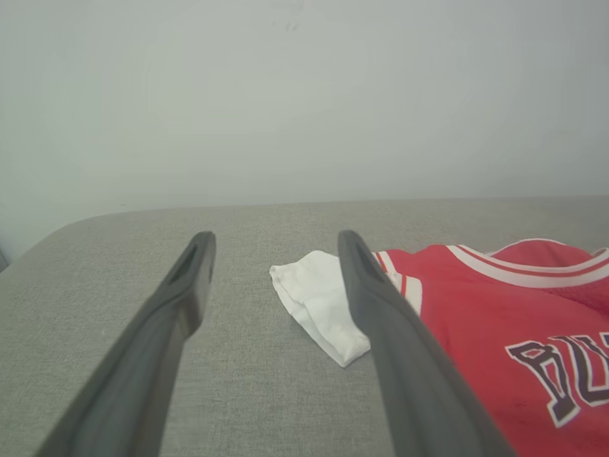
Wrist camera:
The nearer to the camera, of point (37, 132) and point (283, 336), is point (283, 336).
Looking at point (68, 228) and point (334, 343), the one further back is point (68, 228).
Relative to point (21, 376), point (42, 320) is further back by 4.9 cm.
